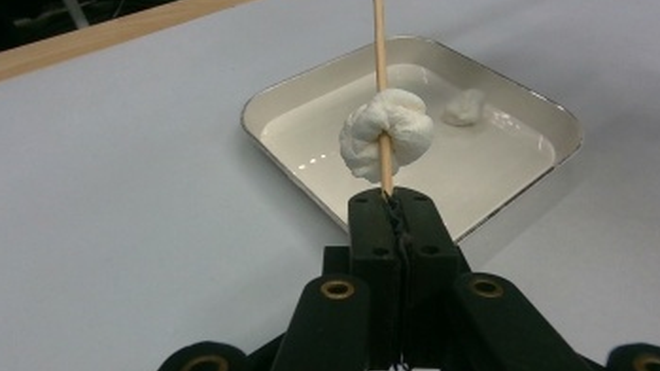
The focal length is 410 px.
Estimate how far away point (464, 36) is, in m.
0.324
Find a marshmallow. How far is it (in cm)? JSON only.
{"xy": [464, 108], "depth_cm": 25.7}
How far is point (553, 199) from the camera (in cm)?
21.4
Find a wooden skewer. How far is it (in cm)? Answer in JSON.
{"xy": [384, 141], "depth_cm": 14.3}
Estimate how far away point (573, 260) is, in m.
0.190
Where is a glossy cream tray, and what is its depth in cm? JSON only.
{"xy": [488, 158], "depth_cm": 23.3}
